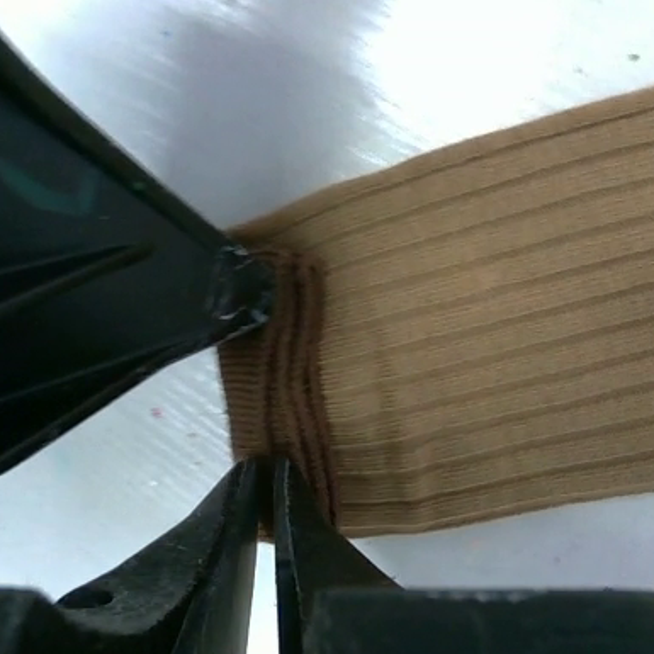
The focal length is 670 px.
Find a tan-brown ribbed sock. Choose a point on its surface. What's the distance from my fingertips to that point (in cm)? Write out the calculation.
Where the fingertips would meet: pixel (265, 480), depth ≈ 14.9 cm
Tan-brown ribbed sock: pixel (571, 298), depth ≈ 13.1 cm
Forward = object depth − fingertip depth = 13.1 − 14.9 = -1.8 cm
Right of the fingertips ≈ 6.1 cm
Down from the fingertips ≈ -3.8 cm
Distance = √(forward² + right² + down²) = √((-1.8)² + 6.1² + (-3.8)²) = 7.4 cm
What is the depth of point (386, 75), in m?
0.137
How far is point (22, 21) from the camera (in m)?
0.165
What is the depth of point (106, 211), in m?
0.106
